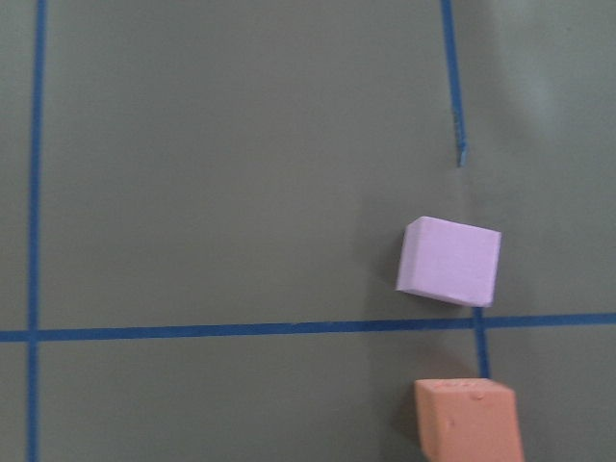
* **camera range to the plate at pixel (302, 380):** not found
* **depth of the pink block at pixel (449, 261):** 34.9 cm
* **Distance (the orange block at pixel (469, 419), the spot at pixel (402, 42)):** 34.1 cm
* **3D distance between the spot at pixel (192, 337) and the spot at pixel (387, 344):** 17.4 cm
